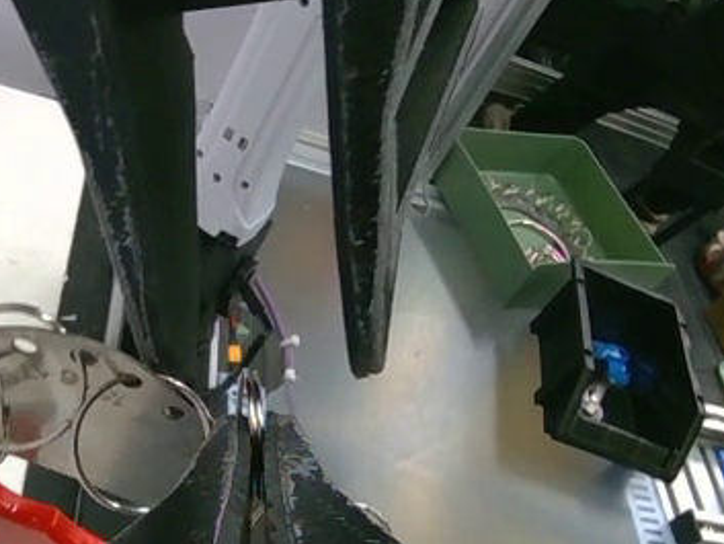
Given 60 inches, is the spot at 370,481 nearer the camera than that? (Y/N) Y
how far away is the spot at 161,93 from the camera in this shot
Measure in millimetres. Around 153 millimetres
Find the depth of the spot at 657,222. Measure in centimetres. Around 241.4 centimetres
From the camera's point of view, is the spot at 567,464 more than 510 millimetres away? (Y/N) Y
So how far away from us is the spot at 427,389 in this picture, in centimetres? Around 77.9 centimetres
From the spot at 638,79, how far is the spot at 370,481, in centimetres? Around 170.1 centimetres
